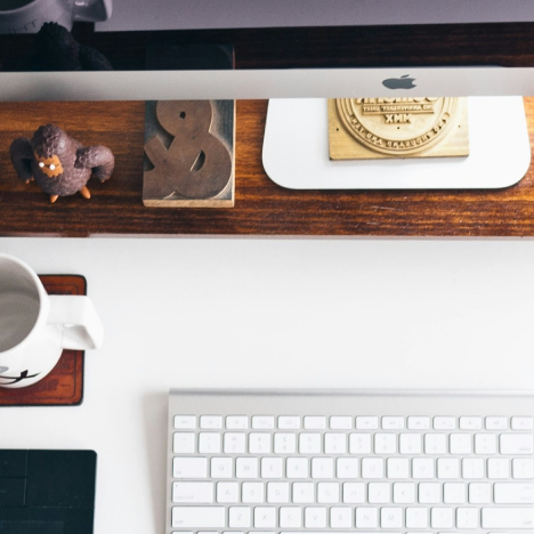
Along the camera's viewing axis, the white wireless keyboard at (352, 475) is 86.5 cm out.
